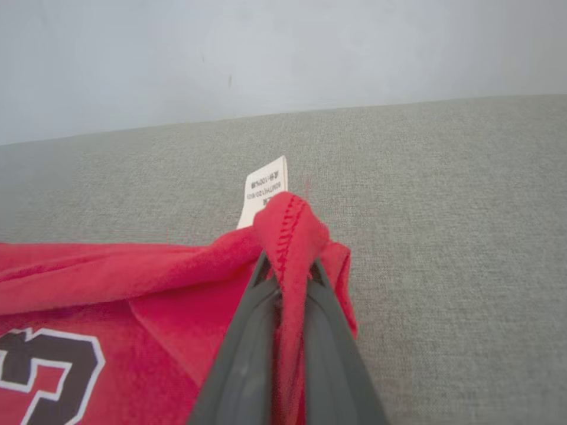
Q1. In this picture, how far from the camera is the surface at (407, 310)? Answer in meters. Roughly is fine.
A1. Approx. 0.13 m.

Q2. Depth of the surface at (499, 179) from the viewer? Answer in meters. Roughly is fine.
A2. Approx. 0.19 m.

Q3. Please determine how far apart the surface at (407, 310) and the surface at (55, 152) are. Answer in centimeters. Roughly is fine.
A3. Approx. 40 cm.

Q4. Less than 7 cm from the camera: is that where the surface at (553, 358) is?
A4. No.

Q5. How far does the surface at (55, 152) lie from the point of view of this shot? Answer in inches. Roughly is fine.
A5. Approx. 13 in.

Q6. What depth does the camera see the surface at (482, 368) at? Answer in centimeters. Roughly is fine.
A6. Approx. 11 cm.

